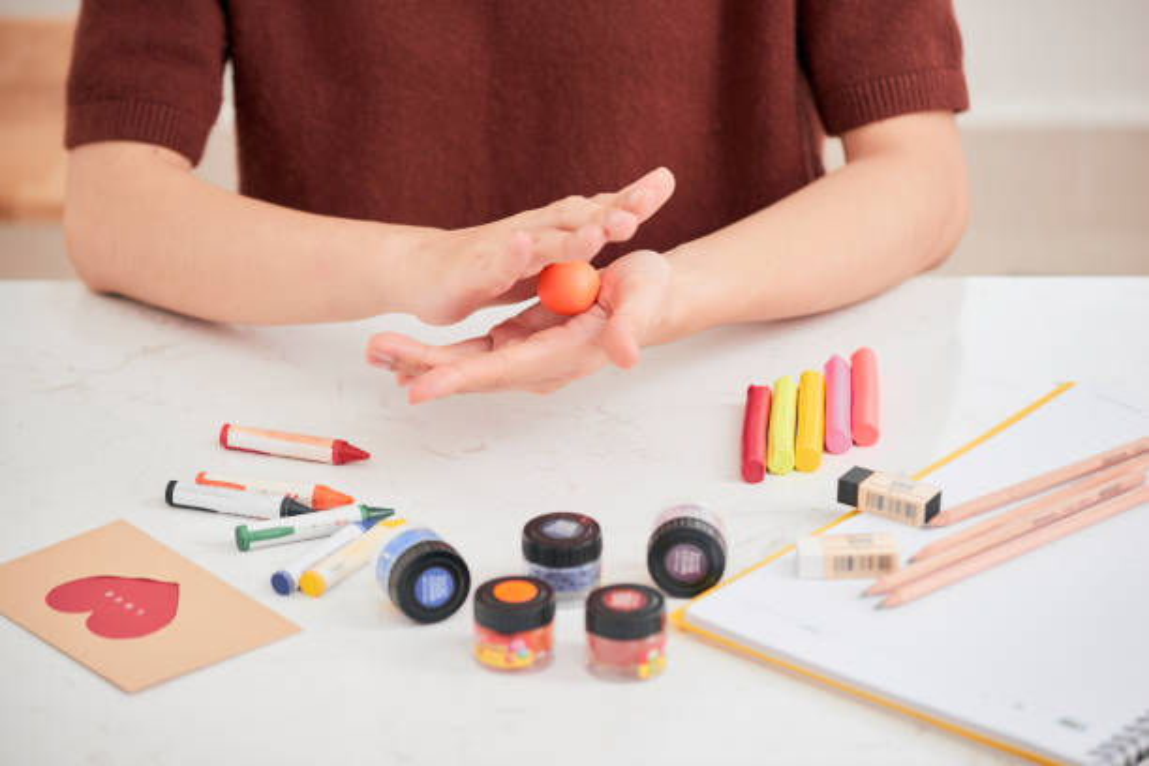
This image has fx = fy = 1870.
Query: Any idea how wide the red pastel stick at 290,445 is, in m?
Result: 0.013
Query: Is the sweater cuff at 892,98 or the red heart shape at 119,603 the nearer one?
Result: red heart shape
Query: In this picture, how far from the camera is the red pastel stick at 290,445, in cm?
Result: 103.7
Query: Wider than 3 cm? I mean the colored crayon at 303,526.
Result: Nope
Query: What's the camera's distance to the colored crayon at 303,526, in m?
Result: 0.947
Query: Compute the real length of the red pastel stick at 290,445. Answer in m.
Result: 0.084
